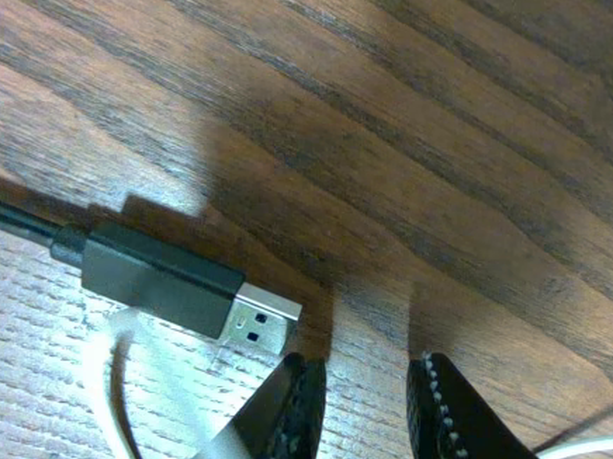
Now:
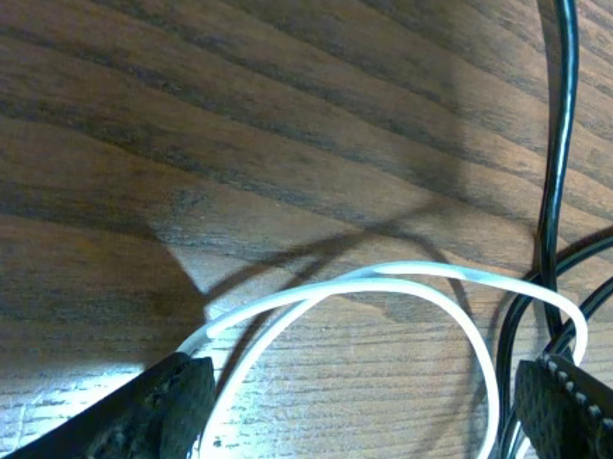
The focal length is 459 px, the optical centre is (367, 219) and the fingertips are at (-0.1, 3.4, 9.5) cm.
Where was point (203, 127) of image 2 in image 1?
[589, 230]
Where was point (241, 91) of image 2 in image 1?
out of view
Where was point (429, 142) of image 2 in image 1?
out of view
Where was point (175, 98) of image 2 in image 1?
[578, 203]
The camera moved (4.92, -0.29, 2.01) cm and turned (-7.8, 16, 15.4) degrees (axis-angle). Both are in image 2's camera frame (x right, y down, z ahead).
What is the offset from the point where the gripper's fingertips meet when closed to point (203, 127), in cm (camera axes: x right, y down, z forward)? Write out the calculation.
Match in image 1: (589, 230)
Lens distortion: small
Corrected for the turn = (589, 230) rotated by (7.8, -16, -15.4) degrees = (437, 131)
Disparity in x = 437 - 203 = 234 px
Pixels from centre = 437 - 367 = 70 px
Depth = (focal length × move right - pixels from centre × move ahead) / disparity = (459 × 4.92 - 70 × 2.01) / 234 = (2258.28 - 140.7) / 234 = 2117.58 / 234 = 9.0 cm
Right of the camera = (x - centre x) × depth / focal length = (203 - 367) × 9.0 / 459 = -3.2 cm
Down from the camera = (y - centre y) × depth / focal length = (127 - 219) × 9.0 / 459 = -1.8 cm
Offset = (right, down, depth) - fingertips = (-3.2, -1.8, 9.0) - (-0.1, 3.4, 9.5) = (-3.1, -5.2, -0.5) cm
Between the fingers? no
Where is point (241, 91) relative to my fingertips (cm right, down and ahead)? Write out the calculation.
Match in image 1: out of view, so can't triangulate
Depth by eye ≈ 9.0 cm
Right of the camera = (x - centre x) × depth / focal length = (241 - 367) × 9.0 / 459 = -2.5 cm
Down from the camera = (y - centre y) × depth / focal length = (91 - 219) × 9.0 / 459 = -2.5 cm
Offset = (right, down, depth) - fingertips = (-2.5, -2.5, 9.0) - (-0.1, 3.4, 9.5) = (-2.4, -5.9, -0.5) cm
Between the fingers? no
